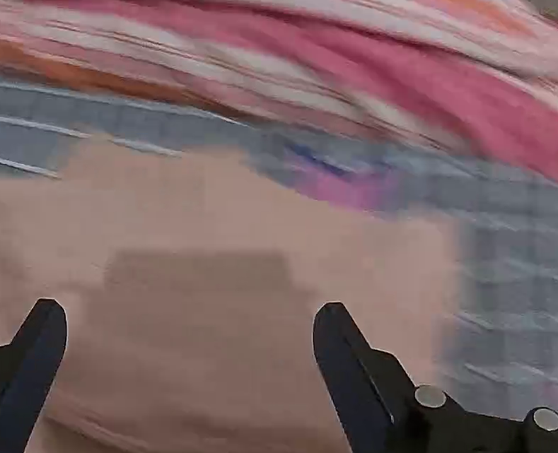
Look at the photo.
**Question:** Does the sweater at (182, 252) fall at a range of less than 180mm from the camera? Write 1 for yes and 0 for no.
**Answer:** 0

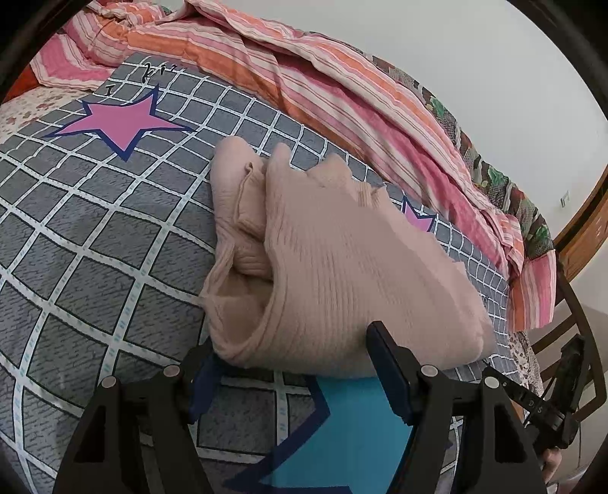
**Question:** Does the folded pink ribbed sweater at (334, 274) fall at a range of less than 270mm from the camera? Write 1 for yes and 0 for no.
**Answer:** 1

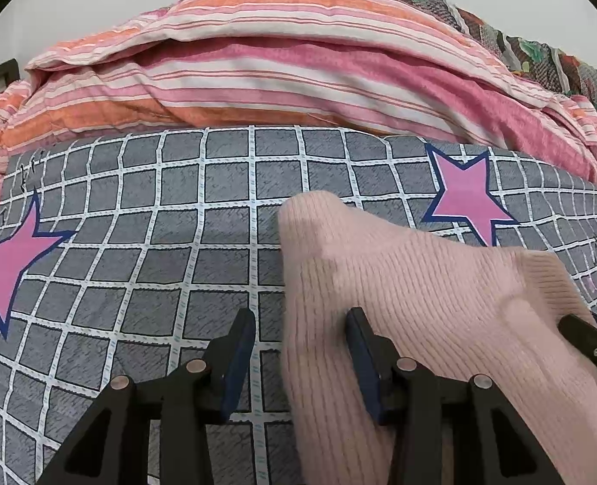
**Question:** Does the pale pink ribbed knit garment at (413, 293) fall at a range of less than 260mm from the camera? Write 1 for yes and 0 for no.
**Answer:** 1

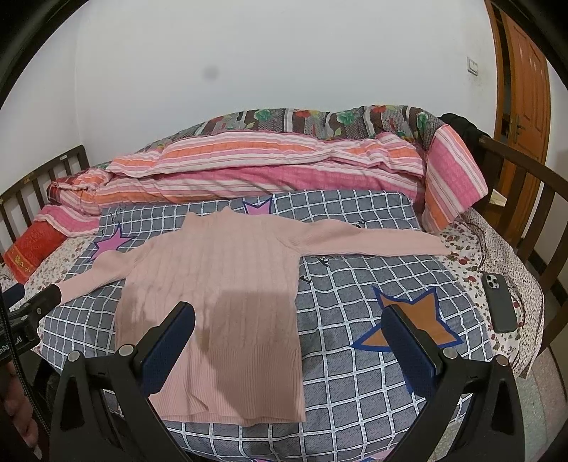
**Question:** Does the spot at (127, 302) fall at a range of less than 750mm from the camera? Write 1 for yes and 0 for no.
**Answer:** 1

